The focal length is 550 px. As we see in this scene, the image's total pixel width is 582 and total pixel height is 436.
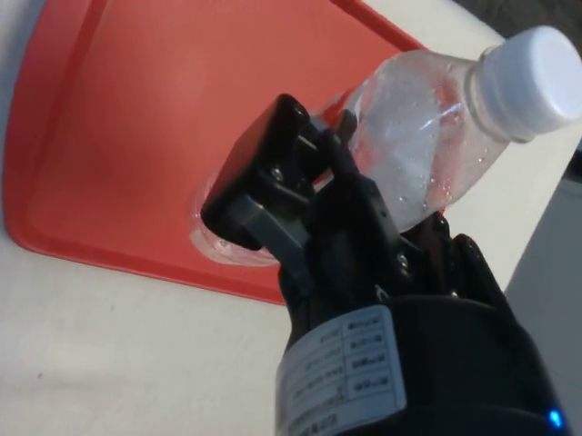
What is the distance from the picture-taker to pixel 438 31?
1.667 ft

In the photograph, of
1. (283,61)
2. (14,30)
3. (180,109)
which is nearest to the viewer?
(14,30)

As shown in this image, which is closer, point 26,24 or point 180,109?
point 26,24

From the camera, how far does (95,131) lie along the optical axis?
37.9cm

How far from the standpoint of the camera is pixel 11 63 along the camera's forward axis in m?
0.343

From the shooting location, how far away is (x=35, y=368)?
1.372ft

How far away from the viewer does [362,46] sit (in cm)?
46.8

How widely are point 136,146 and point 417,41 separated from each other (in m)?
0.258

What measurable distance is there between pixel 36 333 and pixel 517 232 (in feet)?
1.762

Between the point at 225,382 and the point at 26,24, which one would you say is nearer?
the point at 26,24

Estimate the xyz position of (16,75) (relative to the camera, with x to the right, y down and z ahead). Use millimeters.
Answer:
(-171, -95, 346)

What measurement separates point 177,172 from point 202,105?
5.3 cm

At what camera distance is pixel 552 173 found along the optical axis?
670 millimetres

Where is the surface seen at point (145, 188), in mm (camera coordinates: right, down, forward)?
(-109, -29, 413)

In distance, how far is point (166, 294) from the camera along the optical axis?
0.455m

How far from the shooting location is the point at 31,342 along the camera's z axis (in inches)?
16.14

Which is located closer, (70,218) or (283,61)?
(70,218)

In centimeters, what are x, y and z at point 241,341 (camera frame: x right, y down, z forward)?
(-4.8, 10.6, 51.4)

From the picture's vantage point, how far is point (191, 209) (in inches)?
17.25

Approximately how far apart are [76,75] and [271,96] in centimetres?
14.7

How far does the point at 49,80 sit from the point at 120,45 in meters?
0.057

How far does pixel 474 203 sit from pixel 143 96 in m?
0.385

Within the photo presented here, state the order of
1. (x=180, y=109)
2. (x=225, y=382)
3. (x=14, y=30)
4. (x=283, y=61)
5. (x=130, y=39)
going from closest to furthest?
1. (x=14, y=30)
2. (x=130, y=39)
3. (x=180, y=109)
4. (x=283, y=61)
5. (x=225, y=382)
